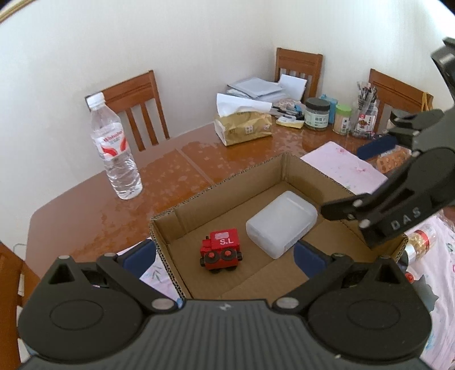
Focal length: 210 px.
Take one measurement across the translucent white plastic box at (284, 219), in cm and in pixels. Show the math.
Actual size ≈ 9.2 cm
Edge pixels: (256, 244), (306, 201)
Apparent size = √((306 - 256)² + (244 - 201)²) = 66 px
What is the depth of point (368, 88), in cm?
41.5
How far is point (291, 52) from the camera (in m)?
1.154
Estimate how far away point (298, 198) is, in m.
0.287
